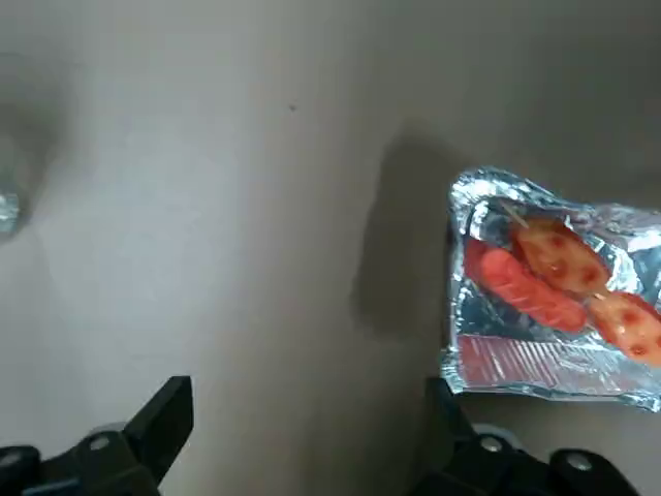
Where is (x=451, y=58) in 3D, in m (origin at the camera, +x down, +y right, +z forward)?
(-0.130, 0.079, 0.265)

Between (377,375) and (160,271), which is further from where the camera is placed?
(377,375)

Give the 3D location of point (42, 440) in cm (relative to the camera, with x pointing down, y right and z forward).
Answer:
(16.4, -25.4, 34.8)

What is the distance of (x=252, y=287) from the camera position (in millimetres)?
310

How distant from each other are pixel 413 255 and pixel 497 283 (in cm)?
6.6

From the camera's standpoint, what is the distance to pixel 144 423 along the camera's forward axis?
4.25 inches

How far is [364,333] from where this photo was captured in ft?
1.06

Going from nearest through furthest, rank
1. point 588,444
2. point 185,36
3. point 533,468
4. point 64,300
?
point 533,468 → point 185,36 → point 64,300 → point 588,444

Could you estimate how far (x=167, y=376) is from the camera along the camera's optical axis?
33.2 cm

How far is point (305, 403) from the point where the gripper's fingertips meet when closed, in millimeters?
203

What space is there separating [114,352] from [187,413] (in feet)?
0.74

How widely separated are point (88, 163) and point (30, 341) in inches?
6.18

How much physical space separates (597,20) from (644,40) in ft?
0.12

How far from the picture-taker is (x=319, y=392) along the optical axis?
0.34m

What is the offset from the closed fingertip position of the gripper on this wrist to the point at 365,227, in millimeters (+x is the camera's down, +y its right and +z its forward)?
(-70, 33, 142)

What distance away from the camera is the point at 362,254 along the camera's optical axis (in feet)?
1.00

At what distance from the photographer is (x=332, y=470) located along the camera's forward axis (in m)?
0.36

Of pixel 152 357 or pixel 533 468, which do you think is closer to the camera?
pixel 533 468

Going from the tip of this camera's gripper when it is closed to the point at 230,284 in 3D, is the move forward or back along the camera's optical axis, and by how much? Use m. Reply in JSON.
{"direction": "forward", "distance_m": 0.153}

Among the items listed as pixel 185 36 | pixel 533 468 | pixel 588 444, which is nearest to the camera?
pixel 533 468

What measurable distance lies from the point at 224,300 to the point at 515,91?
259 mm

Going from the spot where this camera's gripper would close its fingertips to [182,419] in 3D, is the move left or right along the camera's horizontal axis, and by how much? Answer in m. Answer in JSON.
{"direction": "left", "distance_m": 0.042}

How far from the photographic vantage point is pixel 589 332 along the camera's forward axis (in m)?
0.30

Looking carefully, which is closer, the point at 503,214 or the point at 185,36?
the point at 185,36

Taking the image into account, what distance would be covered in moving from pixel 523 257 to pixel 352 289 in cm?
12.8

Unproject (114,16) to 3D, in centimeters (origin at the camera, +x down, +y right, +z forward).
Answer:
(-15.2, -13.9, 25.3)

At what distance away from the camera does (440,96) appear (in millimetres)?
272
